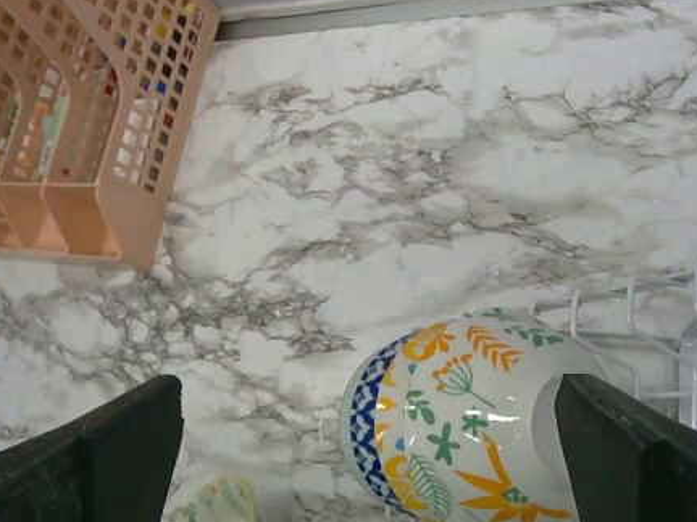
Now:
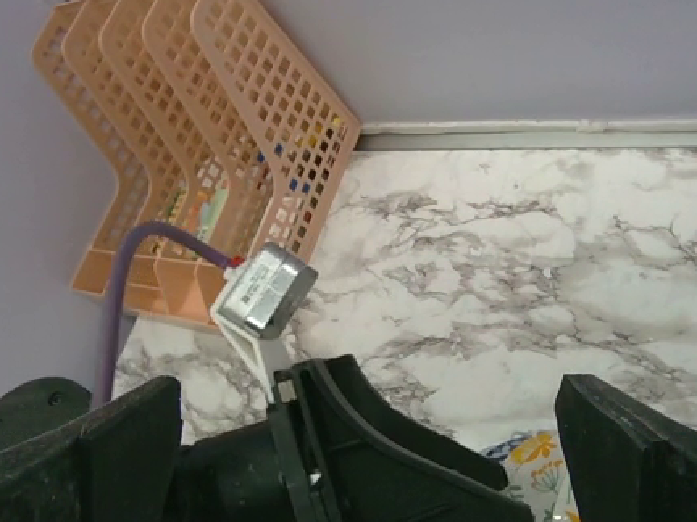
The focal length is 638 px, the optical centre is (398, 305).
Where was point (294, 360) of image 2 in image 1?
[172, 283]
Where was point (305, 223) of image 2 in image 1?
[166, 128]
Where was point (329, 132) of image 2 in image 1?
[182, 20]
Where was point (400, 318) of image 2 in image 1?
[283, 223]
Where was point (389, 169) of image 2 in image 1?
[257, 59]
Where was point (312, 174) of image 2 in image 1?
[166, 70]
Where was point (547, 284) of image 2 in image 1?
[437, 169]
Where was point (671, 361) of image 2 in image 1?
[572, 238]
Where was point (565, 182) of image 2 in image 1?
[449, 55]
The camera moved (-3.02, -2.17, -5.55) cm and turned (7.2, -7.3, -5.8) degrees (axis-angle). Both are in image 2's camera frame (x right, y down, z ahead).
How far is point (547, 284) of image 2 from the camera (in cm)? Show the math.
Match in image 1: (437, 169)
Lens distortion: small
Without the rotation = (437, 169) rotated by (-7.2, 7.3, 5.8) degrees = (528, 258)
Shift in y = 258 - 284 = -26 px
Pixels from centre = 258 - 305 = -47 px
Depth = (focal length × move down - pixels from centre × move ahead) / shift = (638 × (-2.17) - (-47) × (-5.55)) / (-26) = (-1384.46 - 260.85) / (-26) = -1645.31 / (-26) = 63.3 cm
